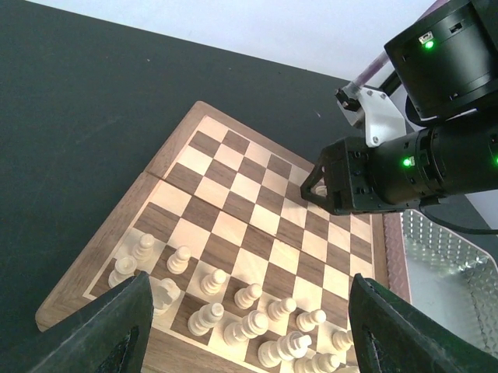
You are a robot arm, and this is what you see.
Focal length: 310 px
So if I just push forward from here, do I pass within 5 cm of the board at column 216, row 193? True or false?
False
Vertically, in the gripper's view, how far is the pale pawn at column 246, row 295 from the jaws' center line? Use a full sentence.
In tool coordinates, the vertical delta from the gripper's pointing axis to the pale pawn at column 246, row 295 is 10.7 cm down.
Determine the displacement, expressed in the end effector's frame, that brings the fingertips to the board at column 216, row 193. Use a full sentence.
Move the gripper 3.7 cm left, 6.5 cm down and 20.1 cm forward.
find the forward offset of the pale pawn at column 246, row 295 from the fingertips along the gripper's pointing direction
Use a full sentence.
Looking down the gripper's axis, the fingertips are behind the pale pawn at column 246, row 295 by 10.6 cm.
